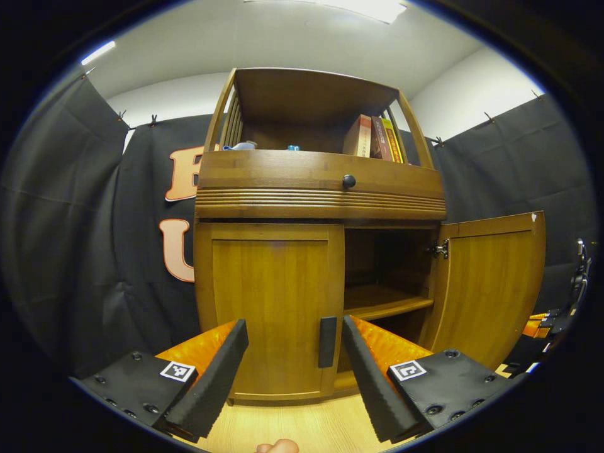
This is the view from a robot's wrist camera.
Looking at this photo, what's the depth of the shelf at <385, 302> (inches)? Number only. 18.4
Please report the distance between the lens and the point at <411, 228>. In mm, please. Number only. 408
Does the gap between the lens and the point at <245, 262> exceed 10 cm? Yes
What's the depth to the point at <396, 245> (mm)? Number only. 618
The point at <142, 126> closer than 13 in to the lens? No
